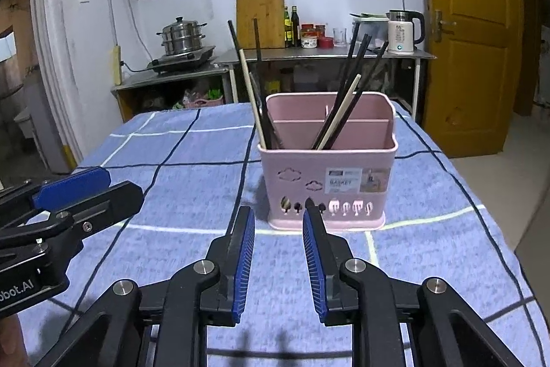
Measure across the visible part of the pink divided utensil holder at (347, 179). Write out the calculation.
Real size ~ 13.7 cm
Edges: (261, 162), (393, 161)
Apparent size = sqrt((393 - 261)**2 + (162 - 161)**2) = 132 px
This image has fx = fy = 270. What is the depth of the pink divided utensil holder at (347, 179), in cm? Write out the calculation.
Distance from the camera = focal length * real size / apparent size = 270 * 13.7 / 132 = 28.0 cm
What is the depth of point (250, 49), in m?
1.644
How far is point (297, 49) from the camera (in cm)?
149.2
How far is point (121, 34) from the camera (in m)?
1.377
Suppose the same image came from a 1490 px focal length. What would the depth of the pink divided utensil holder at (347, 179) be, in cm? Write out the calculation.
Distance from the camera = focal length * real size / apparent size = 1490 * 13.7 / 132 = 154.6 cm
